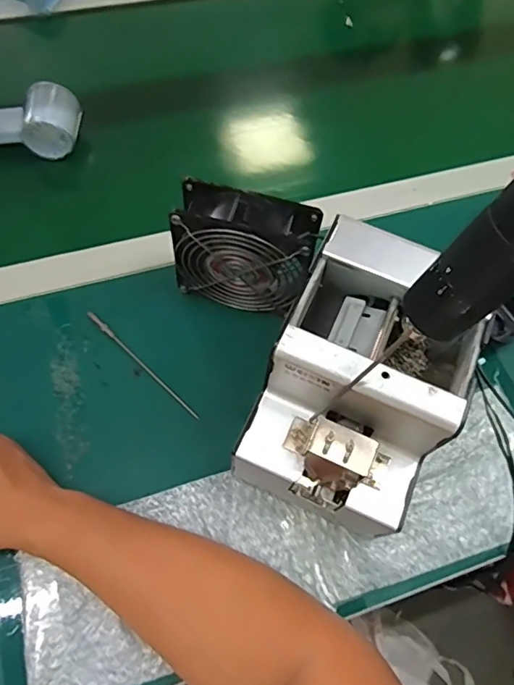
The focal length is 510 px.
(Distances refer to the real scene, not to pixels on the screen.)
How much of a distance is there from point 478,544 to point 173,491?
251mm

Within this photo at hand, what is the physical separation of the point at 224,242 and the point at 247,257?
24 millimetres

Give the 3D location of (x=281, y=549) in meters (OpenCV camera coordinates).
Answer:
(0.019, 0.164, 0.405)

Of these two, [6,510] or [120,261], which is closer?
[6,510]

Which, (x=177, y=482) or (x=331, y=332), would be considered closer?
(x=331, y=332)

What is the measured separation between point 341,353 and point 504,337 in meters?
0.25

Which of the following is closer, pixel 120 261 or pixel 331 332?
pixel 331 332

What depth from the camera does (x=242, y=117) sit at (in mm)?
746

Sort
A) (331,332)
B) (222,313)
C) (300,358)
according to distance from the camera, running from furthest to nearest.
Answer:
1. (222,313)
2. (331,332)
3. (300,358)

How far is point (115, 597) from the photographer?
0.34m

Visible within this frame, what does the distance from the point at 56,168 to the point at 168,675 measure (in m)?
0.53

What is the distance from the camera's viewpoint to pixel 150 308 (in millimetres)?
499

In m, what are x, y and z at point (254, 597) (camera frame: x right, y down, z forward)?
(-0.002, 0.161, 0.323)

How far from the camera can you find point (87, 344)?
473mm

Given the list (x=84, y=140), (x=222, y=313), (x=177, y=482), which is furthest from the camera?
(x=84, y=140)

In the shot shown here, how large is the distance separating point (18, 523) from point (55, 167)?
419 millimetres

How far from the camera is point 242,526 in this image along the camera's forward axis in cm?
40.8

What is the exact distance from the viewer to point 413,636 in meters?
1.01

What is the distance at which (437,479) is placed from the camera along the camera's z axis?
0.43 meters

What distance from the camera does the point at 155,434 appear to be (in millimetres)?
440

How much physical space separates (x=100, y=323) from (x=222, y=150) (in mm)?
397

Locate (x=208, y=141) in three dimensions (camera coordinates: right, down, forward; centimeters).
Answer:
(-7.1, -29.4, 74.8)

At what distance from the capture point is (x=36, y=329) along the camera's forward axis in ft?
1.55
